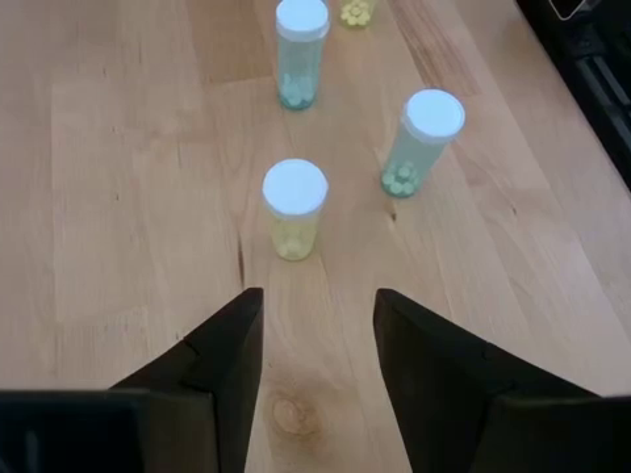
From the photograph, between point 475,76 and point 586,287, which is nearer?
point 586,287

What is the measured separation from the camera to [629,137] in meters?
0.284

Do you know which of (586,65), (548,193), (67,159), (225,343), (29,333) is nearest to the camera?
(225,343)

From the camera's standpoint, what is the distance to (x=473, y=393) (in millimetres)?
62

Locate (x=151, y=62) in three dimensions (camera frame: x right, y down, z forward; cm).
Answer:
(-11.3, -12.0, 28.4)

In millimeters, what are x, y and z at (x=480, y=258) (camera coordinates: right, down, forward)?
(92, 12, 248)

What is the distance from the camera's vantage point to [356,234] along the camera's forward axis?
246 millimetres

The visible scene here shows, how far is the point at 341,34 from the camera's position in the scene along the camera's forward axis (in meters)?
0.312

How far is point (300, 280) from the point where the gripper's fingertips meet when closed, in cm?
12.1

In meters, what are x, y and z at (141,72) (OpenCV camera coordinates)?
(-0.118, -0.111, 0.280)

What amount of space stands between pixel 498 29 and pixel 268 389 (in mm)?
305

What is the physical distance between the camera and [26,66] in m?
0.273

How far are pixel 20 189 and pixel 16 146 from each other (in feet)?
0.107

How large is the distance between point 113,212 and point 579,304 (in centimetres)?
26.4

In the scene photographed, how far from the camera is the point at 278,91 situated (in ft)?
0.931

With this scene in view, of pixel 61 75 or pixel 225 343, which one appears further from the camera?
pixel 61 75

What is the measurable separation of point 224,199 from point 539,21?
10.55 inches

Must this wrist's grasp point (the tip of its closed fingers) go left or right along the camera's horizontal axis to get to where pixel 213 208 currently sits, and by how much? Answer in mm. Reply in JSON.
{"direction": "left", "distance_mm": 60}

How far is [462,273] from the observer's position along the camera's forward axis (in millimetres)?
243

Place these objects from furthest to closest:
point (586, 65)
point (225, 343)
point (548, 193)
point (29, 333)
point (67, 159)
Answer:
point (586, 65)
point (548, 193)
point (67, 159)
point (29, 333)
point (225, 343)

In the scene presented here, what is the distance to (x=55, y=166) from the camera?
24.5 cm

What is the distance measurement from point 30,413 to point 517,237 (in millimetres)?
263

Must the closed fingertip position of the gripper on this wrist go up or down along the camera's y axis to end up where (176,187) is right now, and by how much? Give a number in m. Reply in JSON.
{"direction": "up", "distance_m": 0.049}

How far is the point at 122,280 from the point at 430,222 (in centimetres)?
17.6

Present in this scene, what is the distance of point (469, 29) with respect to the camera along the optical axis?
0.327m

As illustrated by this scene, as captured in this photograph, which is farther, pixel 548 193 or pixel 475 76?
pixel 475 76

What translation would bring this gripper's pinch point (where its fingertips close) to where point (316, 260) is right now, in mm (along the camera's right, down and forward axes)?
(-1, -7, 127)
